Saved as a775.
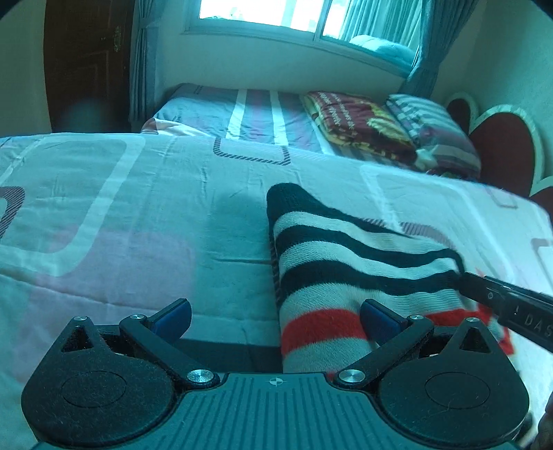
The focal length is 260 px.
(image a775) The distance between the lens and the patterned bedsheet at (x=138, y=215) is 214 millimeters.
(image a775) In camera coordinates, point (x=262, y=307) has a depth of 192 millimeters.
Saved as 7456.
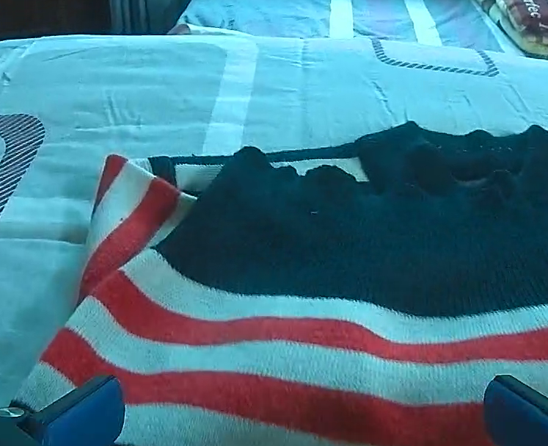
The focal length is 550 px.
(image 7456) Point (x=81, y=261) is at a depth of 273 millimeters.
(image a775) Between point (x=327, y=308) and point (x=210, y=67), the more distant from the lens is point (x=210, y=67).
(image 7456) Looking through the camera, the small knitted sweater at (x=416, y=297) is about 218 millimeters away.
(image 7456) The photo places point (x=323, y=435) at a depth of 166 millimeters.
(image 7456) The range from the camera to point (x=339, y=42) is 461 millimeters.
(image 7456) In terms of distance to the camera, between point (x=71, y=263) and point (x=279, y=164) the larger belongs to point (x=279, y=164).
